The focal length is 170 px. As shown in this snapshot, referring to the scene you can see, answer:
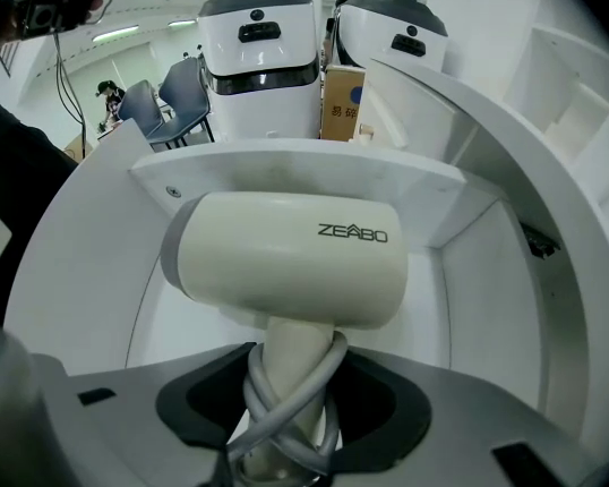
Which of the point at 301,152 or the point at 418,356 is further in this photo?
the point at 418,356

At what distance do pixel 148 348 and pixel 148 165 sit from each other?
0.158 meters

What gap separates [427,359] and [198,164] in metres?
0.229

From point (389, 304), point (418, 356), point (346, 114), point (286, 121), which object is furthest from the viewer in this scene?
point (286, 121)

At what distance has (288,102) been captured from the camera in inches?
24.05

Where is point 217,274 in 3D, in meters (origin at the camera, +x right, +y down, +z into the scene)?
(-0.043, 0.015, 0.078)

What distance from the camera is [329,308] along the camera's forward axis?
7.8cm

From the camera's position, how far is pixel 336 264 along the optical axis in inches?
2.95

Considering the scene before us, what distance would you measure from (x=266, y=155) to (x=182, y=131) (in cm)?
93.3

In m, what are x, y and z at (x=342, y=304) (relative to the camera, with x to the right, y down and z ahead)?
(0.018, 0.028, 0.077)

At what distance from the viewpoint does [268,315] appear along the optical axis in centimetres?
8.6

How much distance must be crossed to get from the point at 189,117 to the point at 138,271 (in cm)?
110.6

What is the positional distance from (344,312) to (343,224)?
0.042m

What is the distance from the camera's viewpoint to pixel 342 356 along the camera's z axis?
0.082 metres

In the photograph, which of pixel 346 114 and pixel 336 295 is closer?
pixel 336 295

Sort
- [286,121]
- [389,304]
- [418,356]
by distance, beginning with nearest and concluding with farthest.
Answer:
[389,304], [418,356], [286,121]

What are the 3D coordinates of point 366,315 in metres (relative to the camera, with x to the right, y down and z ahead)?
(0.031, 0.035, 0.078)

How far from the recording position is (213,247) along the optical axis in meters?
0.077

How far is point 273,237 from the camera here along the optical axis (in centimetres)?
7.7

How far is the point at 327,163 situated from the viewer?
3.68 inches

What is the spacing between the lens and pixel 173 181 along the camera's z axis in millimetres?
111

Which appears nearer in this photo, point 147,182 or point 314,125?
point 147,182

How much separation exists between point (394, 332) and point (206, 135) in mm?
1203
